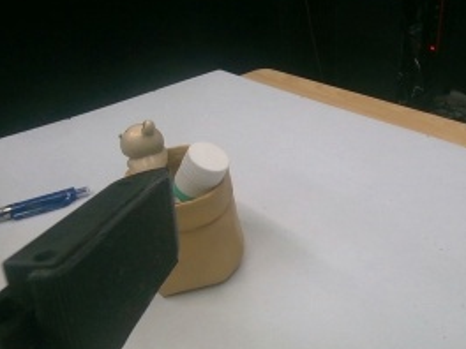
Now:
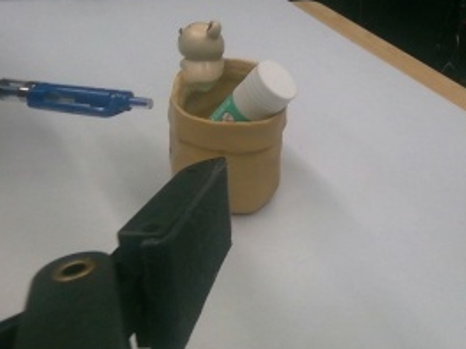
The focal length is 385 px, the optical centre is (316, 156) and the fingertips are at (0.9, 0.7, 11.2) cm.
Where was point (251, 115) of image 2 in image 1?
[193, 193]
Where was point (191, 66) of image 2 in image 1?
[136, 163]
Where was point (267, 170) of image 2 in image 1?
[225, 238]
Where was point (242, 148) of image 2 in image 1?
[193, 225]
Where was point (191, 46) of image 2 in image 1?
[132, 147]
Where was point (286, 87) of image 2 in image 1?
[218, 160]
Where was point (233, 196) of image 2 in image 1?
[199, 270]
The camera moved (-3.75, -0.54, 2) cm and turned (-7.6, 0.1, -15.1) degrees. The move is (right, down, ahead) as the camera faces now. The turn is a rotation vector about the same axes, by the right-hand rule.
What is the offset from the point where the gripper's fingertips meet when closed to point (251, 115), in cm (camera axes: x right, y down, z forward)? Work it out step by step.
In image 1: (193, 193)
Lens distortion: small
With the camera's turn undone = (193, 193) rotated by (7.6, -0.1, 15.1) degrees = (193, 109)
Parallax in x = 193 − 251 = -58 px
Pixels from centre = 193 − 316 = -123 px
Depth = (focal length × move right − pixels from centre × move ahead) ÷ parallax = (385 × (-3.75) − (-123) × 2) ÷ (-58) = (-1443.75 − (-246)) ÷ (-58) = -1197.75 ÷ (-58) = 20.7 cm
Right of the camera = (x − centre x) × depth ÷ focal length = (251 − 316) × 20.7 ÷ 385 = -3.5 cm
Down from the camera = (y − centre y) × depth ÷ focal length = (115 − 156) × 20.7 ÷ 385 = -2.2 cm
Offset = (right, down, depth) − fingertips = (-3.5, -2.2, 20.7) − (0.9, 0.7, 11.2) = (-4.4, -2.9, 9.5) cm
Between the fingers? no
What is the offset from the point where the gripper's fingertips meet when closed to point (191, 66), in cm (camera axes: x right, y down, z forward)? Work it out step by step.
In image 1: (136, 163)
Lens distortion: small
With the camera's turn undone = (136, 163) rotated by (7.6, -0.1, 15.1) degrees = (144, 64)
Parallax in x = 144 − 191 = -47 px
Pixels from centre = 144 − 316 = -172 px
Depth = (focal length × move right − pixels from centre × move ahead) ÷ parallax = (385 × (-3.75) − (-172) × 2) ÷ (-47) = (-1443.75 − (-344)) ÷ (-47) = -1099.75 ÷ (-47) = 23.4 cm
Right of the camera = (x − centre x) × depth ÷ focal length = (191 − 316) × 23.4 ÷ 385 = -7.6 cm
Down from the camera = (y − centre y) × depth ÷ focal length = (66 − 156) × 23.4 ÷ 385 = -5.5 cm
Offset = (right, down, depth) − fingertips = (-7.6, -5.5, 23.4) − (0.9, 0.7, 11.2) = (-8.5, -6.2, 12.2) cm
Between the fingers? no
